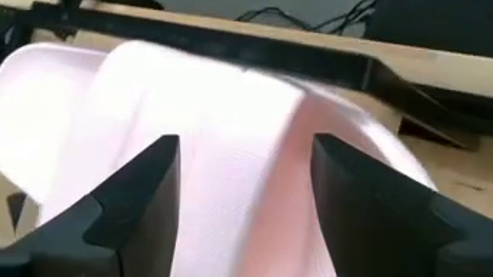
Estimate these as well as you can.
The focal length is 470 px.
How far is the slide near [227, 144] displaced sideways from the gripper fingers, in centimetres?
left 0.4

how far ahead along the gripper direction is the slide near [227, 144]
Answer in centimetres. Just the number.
2.8

